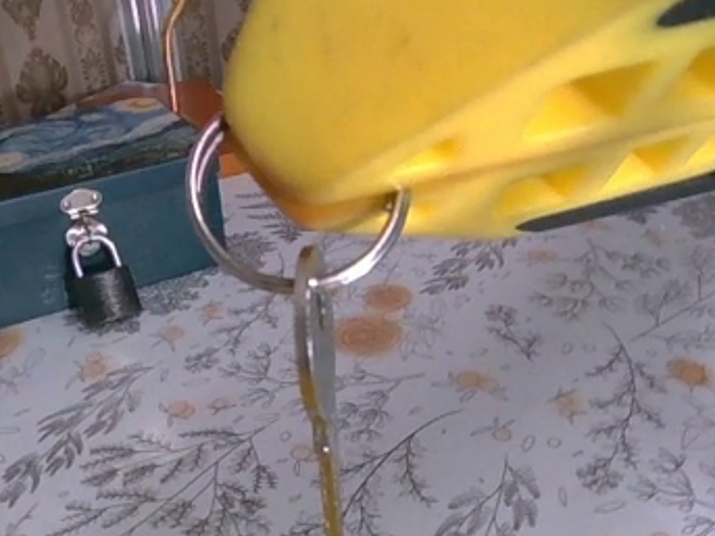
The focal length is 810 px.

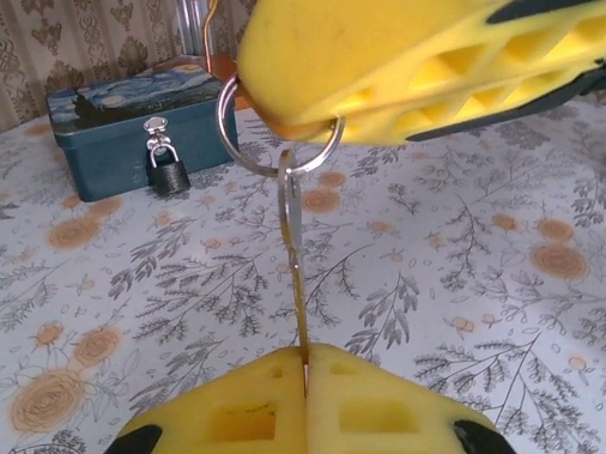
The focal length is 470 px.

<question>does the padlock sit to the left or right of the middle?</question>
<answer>left</answer>
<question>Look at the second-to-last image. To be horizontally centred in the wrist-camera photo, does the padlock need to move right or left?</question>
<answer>right</answer>
